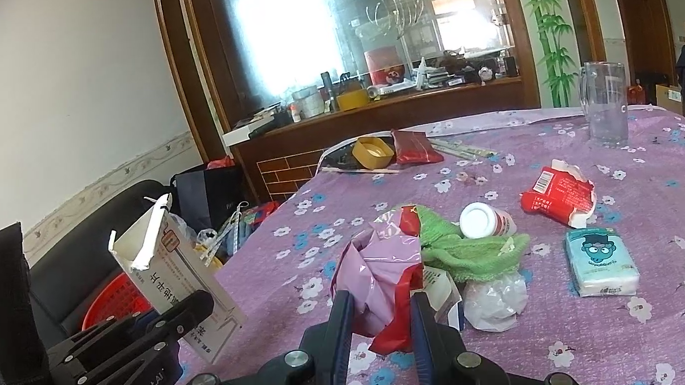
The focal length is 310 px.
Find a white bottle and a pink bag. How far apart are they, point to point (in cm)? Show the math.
White bottle: pixel (481, 220), depth ≈ 22.4 cm
Pink bag: pixel (378, 268), depth ≈ 12.9 cm
Offset in the image plane ≈ 8.1 cm
Depth offset = 22.4 - 12.9 = 9.5 cm
Total distance = √(offset in the image plane² + depth offset²) = √(8.1² + 9.5²) = 12.5 cm
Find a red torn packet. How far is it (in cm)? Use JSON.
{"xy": [562, 193], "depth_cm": 31.9}
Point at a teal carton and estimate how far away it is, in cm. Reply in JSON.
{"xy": [603, 268], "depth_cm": 18.8}
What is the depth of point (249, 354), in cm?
24.2
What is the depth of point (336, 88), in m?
1.063
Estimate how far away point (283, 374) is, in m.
0.069
